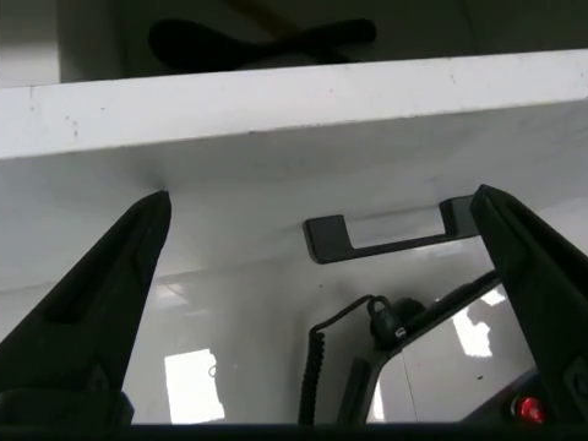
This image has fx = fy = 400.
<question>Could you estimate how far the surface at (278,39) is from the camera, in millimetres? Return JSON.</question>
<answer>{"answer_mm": 328}</answer>
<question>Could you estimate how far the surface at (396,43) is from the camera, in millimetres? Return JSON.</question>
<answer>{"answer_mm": 346}</answer>
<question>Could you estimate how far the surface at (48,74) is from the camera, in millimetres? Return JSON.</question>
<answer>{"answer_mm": 148}</answer>
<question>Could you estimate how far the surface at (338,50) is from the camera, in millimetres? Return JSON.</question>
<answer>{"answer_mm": 335}</answer>
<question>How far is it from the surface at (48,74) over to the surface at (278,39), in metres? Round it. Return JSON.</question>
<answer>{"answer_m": 0.22}</answer>
